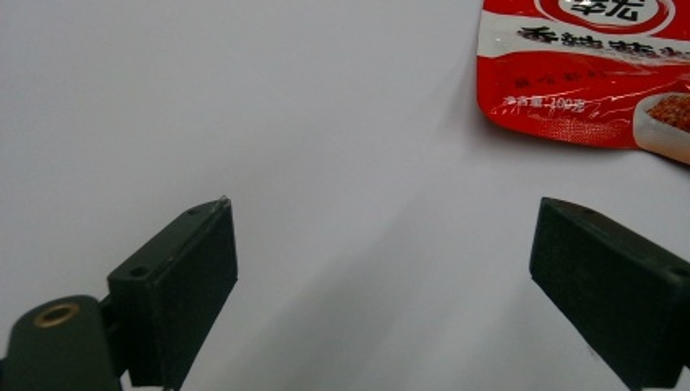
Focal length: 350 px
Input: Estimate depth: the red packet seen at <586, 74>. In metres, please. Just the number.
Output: 0.175
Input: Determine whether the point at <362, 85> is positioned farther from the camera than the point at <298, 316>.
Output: Yes.
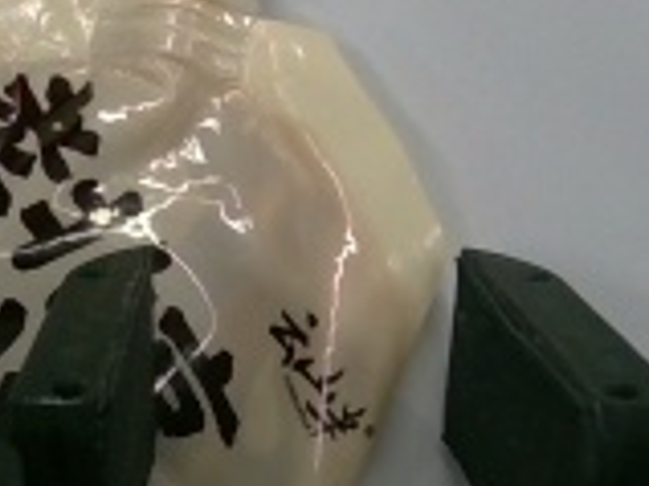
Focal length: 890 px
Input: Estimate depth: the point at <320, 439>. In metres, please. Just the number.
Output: 0.103
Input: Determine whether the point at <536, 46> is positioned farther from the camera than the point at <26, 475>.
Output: Yes.
